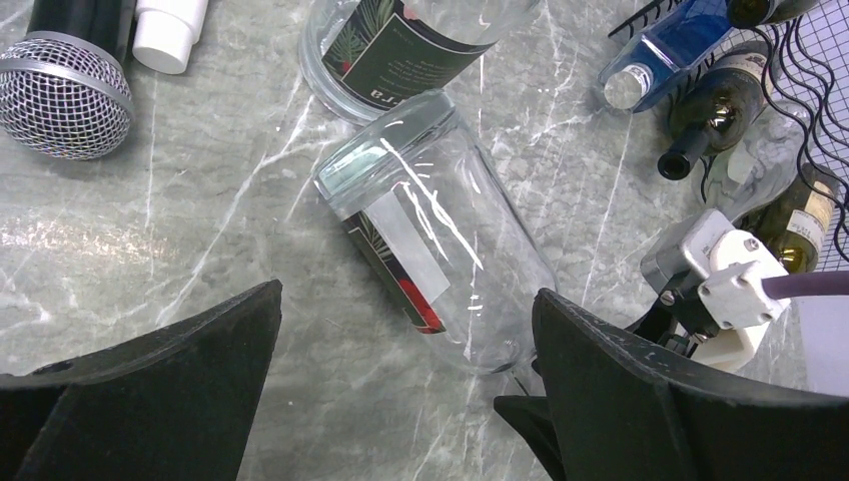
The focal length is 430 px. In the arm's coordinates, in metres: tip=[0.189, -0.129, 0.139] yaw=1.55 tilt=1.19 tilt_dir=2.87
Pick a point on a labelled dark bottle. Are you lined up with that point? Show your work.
Labelled dark bottle: at (712, 117)
Spot straight below the gripper: (293, 313)
Offset right in the picture: about 0.387 m
Offset up in the picture: about 0.214 m
Picture right, in the arm's axes = (cos(yaw), sin(yaw)) = (cos(1.55), sin(1.55)) = (0.021, 1.000)
Picture up, in the arm's axes = (-sin(yaw), cos(yaw)) = (-1.000, 0.021)
Move = offset right * picture right + offset up * picture up = 0.387 * (0.021, 1.000) + 0.214 * (-1.000, 0.021) = (-0.206, 0.391) m
New position = tip + move = (0.189, -0.129) + (-0.206, 0.391) = (-0.017, 0.262) m
Distance to move = sqrt((-0.206)^2 + 0.391^2) = 0.442 m
Lined up (within 0.02 m)? 0.442 >= 0.02, so no
